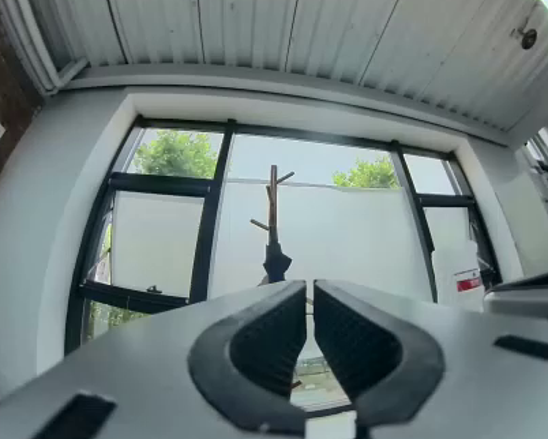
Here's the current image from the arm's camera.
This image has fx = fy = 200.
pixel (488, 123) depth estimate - 5.3 feet
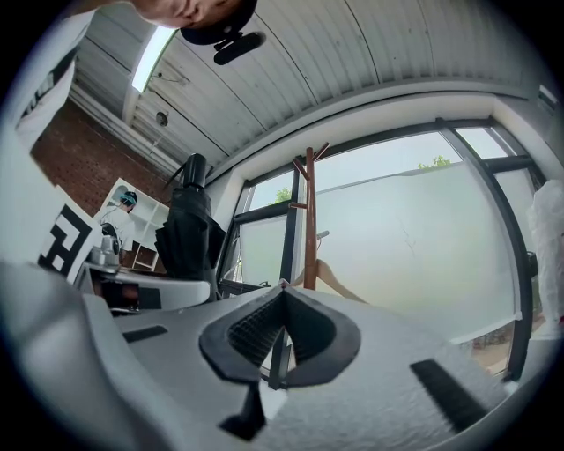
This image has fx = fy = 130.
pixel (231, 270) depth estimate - 4.9 feet
